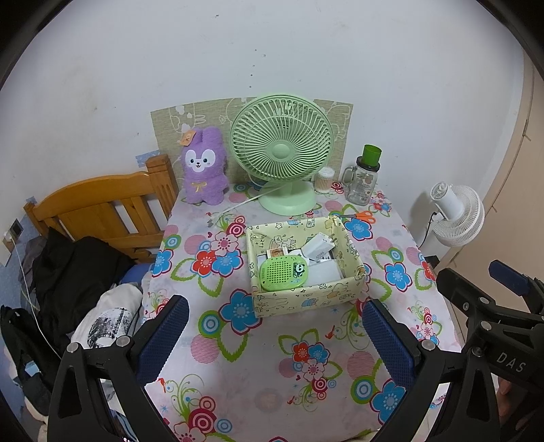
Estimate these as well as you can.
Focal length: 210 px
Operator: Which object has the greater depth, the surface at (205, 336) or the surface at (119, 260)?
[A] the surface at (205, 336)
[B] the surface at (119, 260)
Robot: B
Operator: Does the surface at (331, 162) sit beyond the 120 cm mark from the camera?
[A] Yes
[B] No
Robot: B
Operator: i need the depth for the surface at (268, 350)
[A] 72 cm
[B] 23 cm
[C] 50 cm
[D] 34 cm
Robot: D
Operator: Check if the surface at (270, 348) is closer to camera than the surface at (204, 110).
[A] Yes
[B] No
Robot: A
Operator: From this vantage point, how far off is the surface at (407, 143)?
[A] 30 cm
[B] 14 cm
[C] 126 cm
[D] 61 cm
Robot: D
